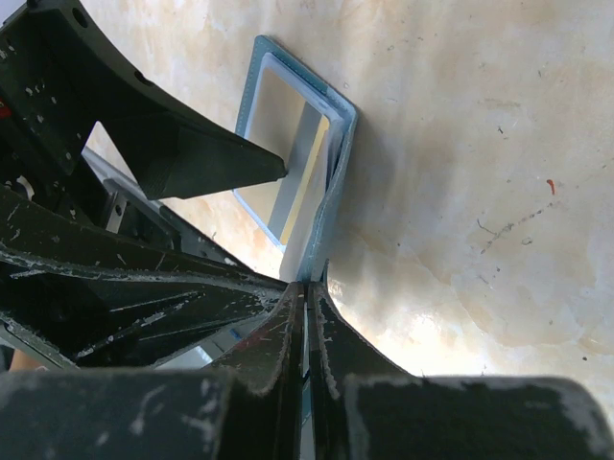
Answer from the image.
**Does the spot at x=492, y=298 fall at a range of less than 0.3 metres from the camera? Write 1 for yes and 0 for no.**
1

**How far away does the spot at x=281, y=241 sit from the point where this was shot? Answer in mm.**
Roughly 254 millimetres.

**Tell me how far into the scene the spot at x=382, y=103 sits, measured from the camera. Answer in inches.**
Its depth is about 6.9 inches.

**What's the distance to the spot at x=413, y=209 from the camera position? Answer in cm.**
About 17.6 centimetres.

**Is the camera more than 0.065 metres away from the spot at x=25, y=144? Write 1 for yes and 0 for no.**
1

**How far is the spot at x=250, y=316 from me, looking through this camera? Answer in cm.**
Somewhere near 16.2 centimetres.

